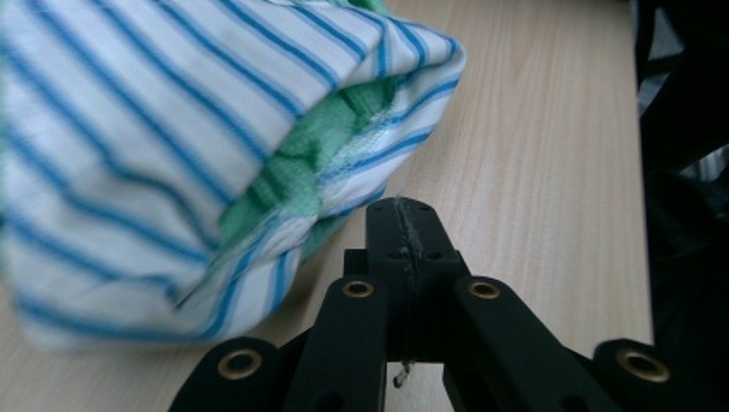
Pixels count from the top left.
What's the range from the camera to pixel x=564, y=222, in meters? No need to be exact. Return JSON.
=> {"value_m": 0.15}
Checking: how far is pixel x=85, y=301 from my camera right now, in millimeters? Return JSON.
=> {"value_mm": 81}
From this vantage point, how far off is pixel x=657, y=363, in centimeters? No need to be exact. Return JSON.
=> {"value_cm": 5}
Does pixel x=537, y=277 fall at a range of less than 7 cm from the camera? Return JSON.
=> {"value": false}
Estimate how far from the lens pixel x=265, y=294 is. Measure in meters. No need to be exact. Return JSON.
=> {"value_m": 0.09}
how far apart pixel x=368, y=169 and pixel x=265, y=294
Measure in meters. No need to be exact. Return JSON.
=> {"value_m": 0.04}
